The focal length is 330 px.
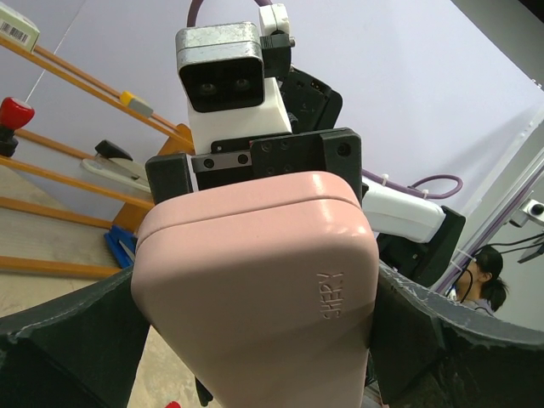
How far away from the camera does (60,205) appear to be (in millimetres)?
720

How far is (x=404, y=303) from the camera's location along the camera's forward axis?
0.307ft

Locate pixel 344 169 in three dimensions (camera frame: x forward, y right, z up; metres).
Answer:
(0.180, 0.037, 0.020)

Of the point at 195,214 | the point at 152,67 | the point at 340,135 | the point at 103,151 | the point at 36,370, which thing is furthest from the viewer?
the point at 152,67

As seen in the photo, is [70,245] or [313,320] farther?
[70,245]

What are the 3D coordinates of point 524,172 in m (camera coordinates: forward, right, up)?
(0.695, 0.527, 0.072)

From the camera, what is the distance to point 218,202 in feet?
0.30

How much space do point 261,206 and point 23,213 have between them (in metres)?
0.70

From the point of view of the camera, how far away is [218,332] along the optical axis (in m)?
0.10

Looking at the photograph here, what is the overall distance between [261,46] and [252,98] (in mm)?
29

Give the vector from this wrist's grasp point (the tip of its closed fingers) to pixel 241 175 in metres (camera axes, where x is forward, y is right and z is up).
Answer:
(0.058, -0.013, 0.044)

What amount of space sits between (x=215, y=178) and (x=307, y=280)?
129 mm

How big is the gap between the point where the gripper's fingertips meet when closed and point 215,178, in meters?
0.08

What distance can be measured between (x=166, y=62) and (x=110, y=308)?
745 mm

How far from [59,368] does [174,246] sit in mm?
37

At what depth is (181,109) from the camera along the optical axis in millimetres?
743

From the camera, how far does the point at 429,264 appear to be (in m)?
0.46

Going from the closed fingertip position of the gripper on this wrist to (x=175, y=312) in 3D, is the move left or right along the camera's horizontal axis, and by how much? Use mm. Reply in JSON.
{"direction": "left", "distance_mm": 20}

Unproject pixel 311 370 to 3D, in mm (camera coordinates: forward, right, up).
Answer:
(126, 14, -63)

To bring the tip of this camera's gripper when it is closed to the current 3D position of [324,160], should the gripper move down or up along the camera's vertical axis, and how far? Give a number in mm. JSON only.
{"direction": "up", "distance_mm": 50}

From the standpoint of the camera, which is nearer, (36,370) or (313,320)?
(36,370)

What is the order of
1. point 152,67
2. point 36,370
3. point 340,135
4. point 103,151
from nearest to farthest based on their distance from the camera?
point 36,370 → point 340,135 → point 103,151 → point 152,67

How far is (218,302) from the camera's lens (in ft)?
0.30

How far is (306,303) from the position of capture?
0.10 meters

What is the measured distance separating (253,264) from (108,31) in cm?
83.1

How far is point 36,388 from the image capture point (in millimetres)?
68
